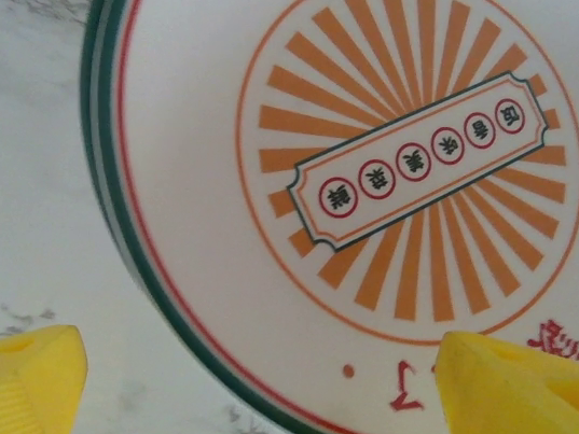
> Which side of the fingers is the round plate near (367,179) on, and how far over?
I'd say 31 millimeters right.
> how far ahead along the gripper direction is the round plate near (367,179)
Something like 47 millimeters.
